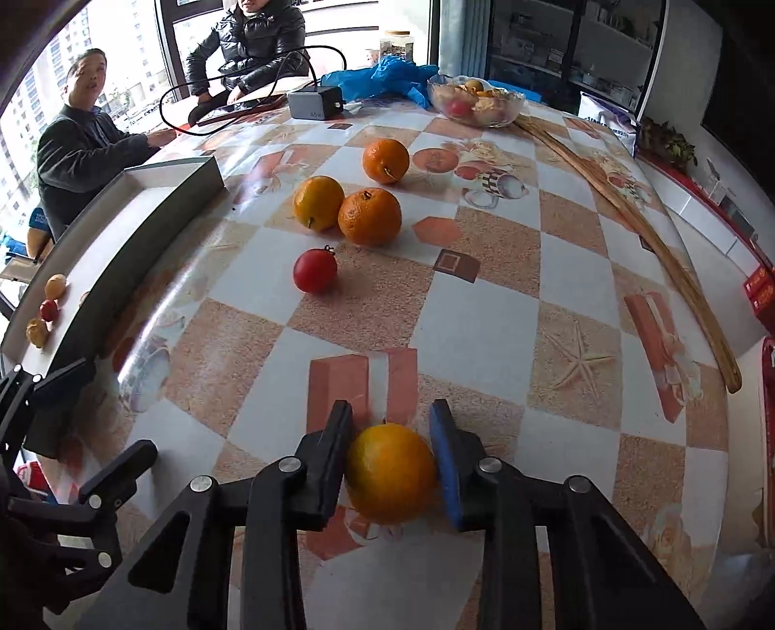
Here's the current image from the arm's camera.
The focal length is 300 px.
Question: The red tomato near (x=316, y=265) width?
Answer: 2.4cm

